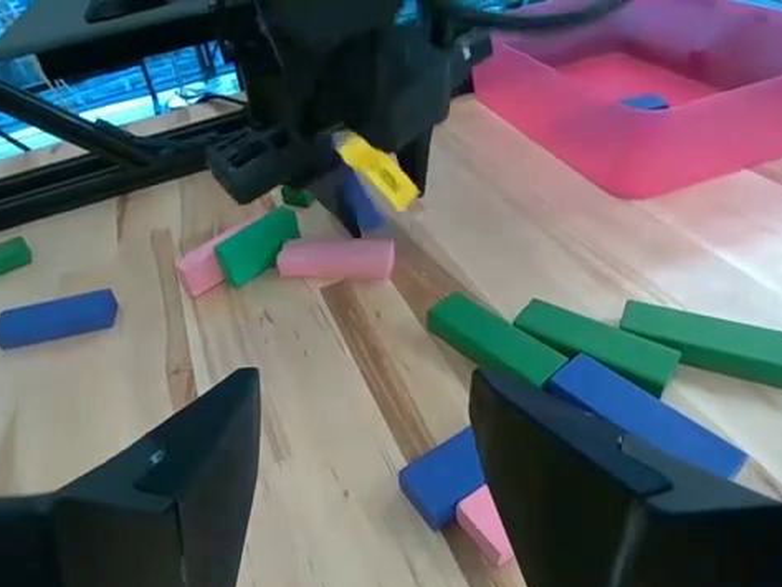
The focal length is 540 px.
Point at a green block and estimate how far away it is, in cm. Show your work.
Pixel: (756, 354)
Opposite edges: (709, 369), (719, 319)
Size in the image = sqrt((719 - 709)^2 + (369 - 319)^2) = 51 px
Physical size: about 2.5 cm
Depth = focal length * physical size / size in the image = 540 * 2.5 / 51 = 26.5 cm
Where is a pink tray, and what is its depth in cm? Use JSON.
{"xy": [741, 63], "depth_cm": 43.8}
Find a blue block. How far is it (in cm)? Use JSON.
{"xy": [584, 382], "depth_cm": 24.3}
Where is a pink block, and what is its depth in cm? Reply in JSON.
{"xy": [476, 511], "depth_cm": 20.8}
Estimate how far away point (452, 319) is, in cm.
28.9
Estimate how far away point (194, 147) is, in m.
0.50
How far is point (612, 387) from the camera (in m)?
0.24
